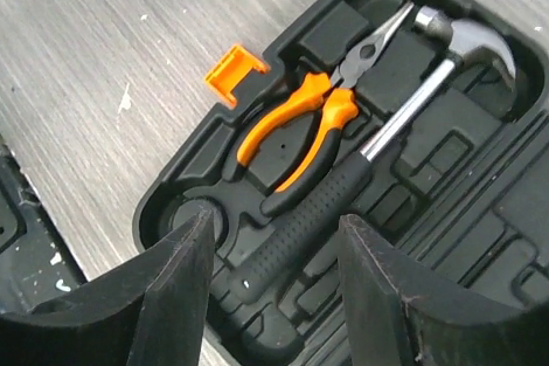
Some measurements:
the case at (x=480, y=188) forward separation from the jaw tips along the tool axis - 0.071m
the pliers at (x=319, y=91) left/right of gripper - Right
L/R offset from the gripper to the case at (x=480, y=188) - Right: 0.112m
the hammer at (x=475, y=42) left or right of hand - Right
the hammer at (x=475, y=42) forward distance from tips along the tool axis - 0.147m
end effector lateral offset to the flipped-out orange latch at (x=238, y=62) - Left: 0.028m
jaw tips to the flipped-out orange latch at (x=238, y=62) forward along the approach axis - 0.186m
